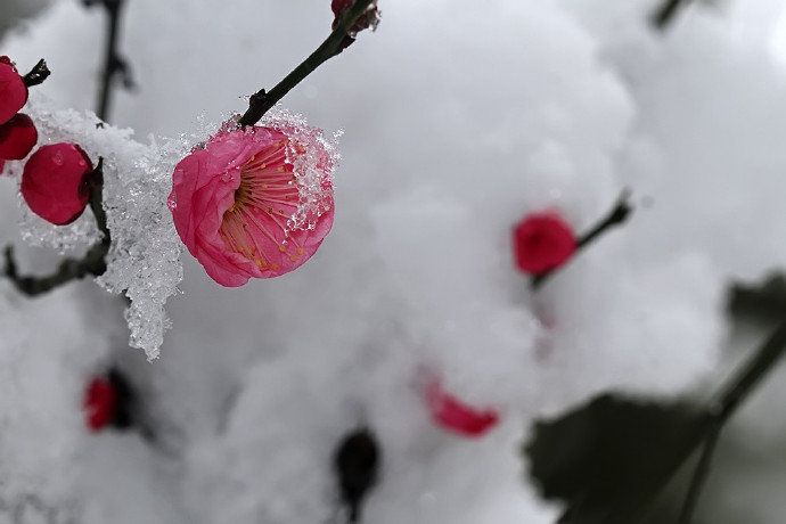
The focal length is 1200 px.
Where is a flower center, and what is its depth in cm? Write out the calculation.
Pixel: (263, 210)
Endpoints: (256, 264), (272, 144)
Size in the image = √((272 - 256)² + (264 - 144)²) = 121 px
Real size ≈ 1.5 cm
Depth = focal length · real size / size in the image = 1200 · 1.5 / 121 = 14.9 cm
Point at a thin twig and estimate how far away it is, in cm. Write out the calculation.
Pixel: (595, 232)
Endpoints: (532, 287), (629, 202)
Size in the image = √((629 - 532)² + (287 - 202)²) = 129 px
Real size ≈ 2.2 cm
Depth = focal length · real size / size in the image = 1200 · 2.2 / 129 = 20.5 cm
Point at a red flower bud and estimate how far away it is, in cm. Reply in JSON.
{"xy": [57, 182], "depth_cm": 14.4}
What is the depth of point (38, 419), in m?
0.184
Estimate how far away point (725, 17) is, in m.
0.264
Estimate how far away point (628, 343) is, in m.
0.226
